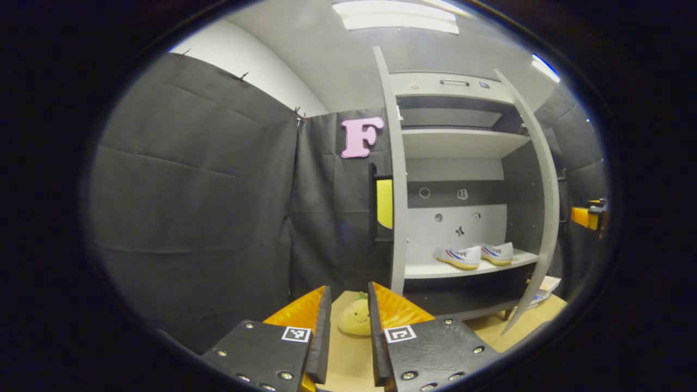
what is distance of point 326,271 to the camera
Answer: 1.065 metres.
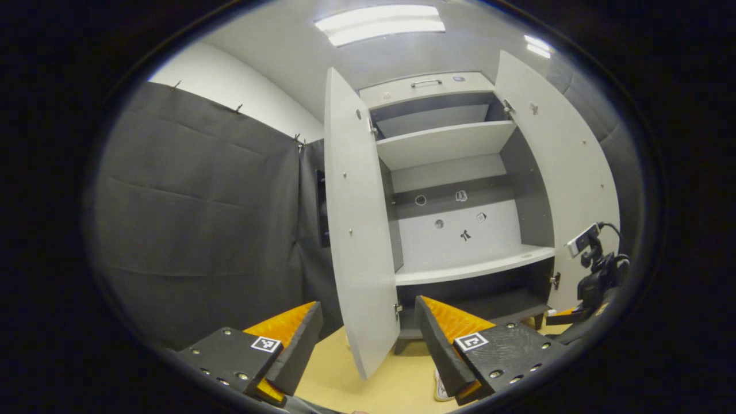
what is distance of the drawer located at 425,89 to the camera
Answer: 0.501 metres.
